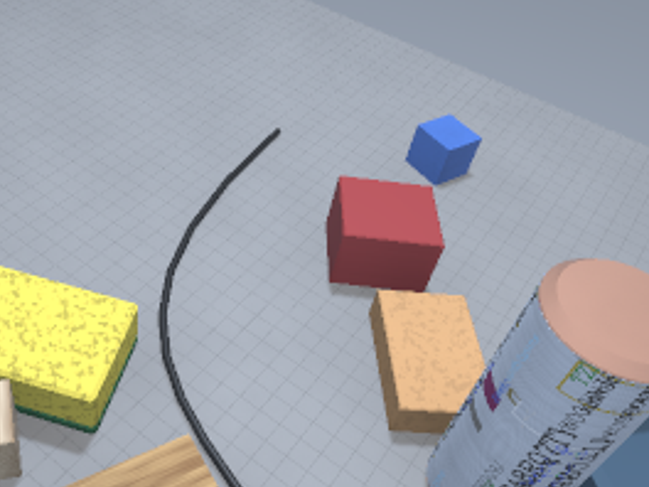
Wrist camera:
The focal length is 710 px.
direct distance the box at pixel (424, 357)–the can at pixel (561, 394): 4.7 inches
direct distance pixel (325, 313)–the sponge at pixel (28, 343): 6.5 inches
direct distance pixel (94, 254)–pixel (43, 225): 1.6 inches
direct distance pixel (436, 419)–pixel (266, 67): 13.0 inches
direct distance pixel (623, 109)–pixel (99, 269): 93.4 inches
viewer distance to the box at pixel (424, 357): 14.5 inches
